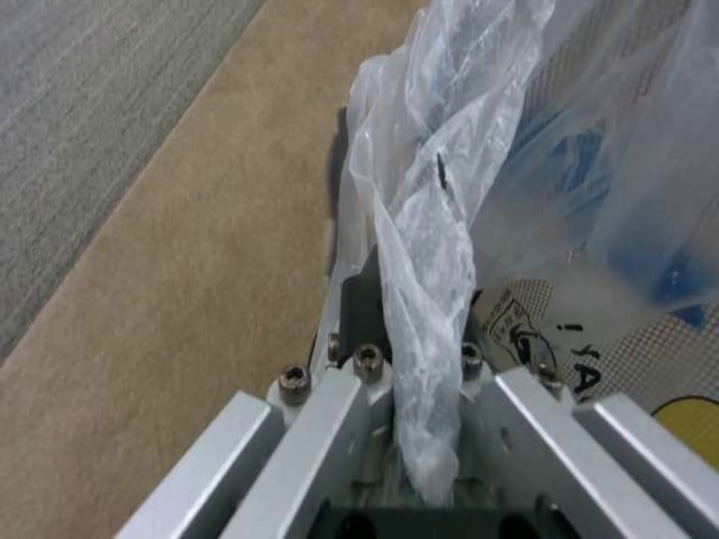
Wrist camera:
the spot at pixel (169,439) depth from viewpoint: 39 cm
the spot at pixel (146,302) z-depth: 45 cm
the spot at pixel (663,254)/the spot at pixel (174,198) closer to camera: the spot at pixel (663,254)
